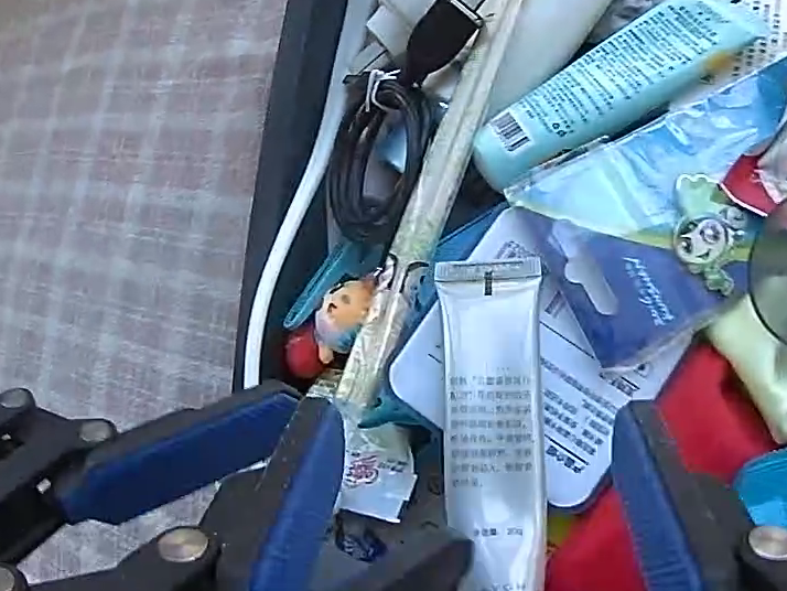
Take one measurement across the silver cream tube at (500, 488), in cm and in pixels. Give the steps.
True size ≈ 2.5 cm
Edge pixels: (444, 490), (544, 488)
Apparent size = sqrt((544 - 444)^2 + (490 - 488)^2) = 100 px
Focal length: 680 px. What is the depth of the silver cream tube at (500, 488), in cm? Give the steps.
Distance = focal length * true size / apparent size = 680 * 2.5 / 100 = 17.0 cm
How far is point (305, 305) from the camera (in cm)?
23.6
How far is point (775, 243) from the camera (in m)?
0.174
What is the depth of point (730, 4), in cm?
20.9
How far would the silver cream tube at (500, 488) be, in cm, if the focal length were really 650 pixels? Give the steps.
Distance = focal length * true size / apparent size = 650 * 2.5 / 100 = 16.2 cm
